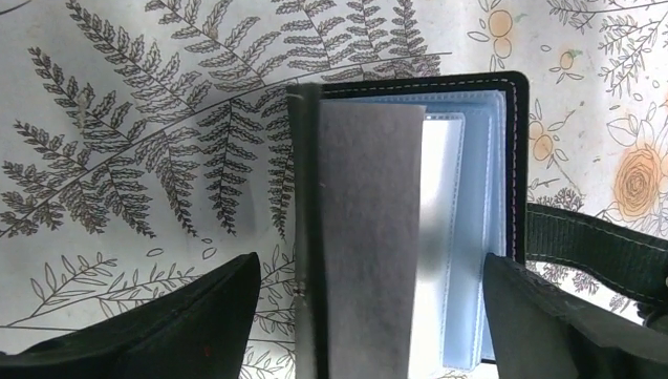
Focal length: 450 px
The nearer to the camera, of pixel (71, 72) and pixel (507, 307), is pixel (507, 307).
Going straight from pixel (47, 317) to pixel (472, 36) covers 18.2 centimeters.
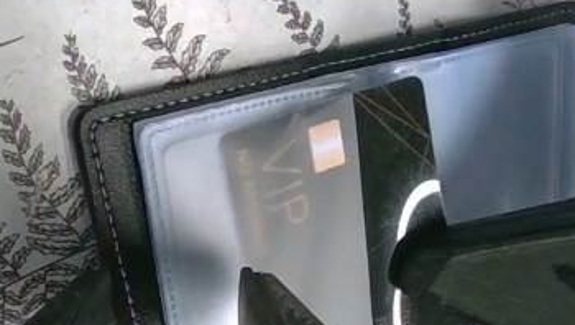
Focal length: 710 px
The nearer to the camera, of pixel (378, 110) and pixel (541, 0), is pixel (378, 110).
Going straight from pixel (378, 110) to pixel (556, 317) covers 6.4 centimeters.
